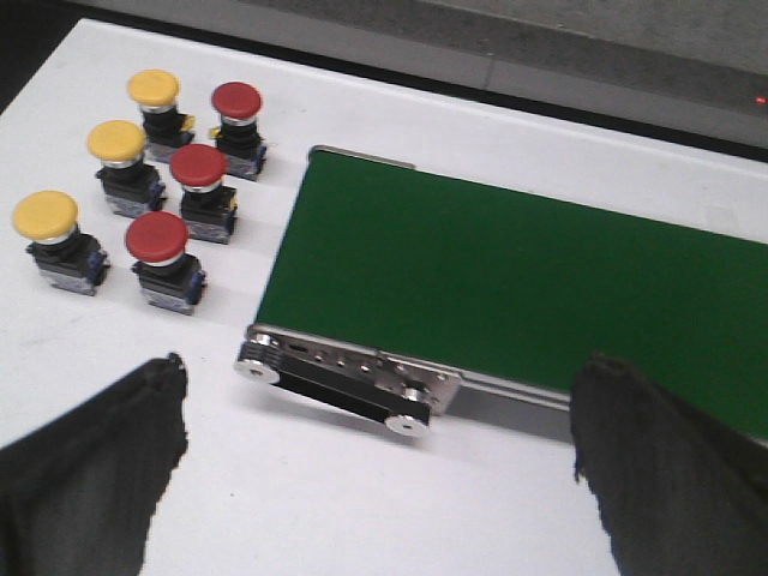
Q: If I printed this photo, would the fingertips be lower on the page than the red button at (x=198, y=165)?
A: yes
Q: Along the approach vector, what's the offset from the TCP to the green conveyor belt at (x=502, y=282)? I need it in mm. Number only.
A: 264
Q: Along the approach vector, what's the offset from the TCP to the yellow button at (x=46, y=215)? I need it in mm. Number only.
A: 265
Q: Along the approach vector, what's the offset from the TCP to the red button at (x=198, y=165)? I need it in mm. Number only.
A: 314
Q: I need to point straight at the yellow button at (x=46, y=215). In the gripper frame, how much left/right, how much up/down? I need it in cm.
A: 20.8 left, then 3.1 down
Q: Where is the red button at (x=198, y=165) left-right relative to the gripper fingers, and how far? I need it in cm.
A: 12.5 left
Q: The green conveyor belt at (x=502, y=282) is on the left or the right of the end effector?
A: right
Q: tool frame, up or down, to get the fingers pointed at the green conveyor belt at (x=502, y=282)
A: down
